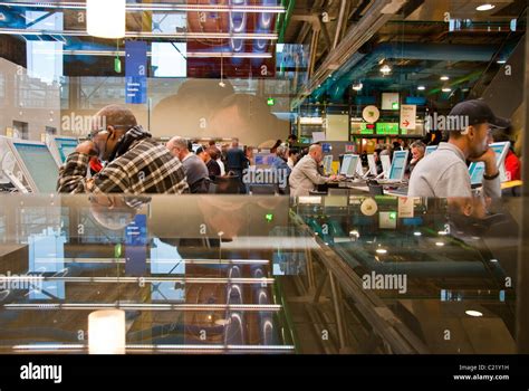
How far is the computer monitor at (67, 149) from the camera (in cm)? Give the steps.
Opposite edges: (63, 137), (63, 163)
True span ≈ 21.9 cm
Span in the image = 163 - 137 = 26 px
Focal length ≈ 490 px
Distance = focal length × true span / span in the image = 490 × 21.9 / 26 = 412.7 cm
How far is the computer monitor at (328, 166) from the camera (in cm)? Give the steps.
Opposite edges: (327, 155), (327, 175)
True span ≈ 39.5 cm
Span in the image = 175 - 155 = 20 px
Distance = focal length × true span / span in the image = 490 × 39.5 / 20 = 967.8 cm
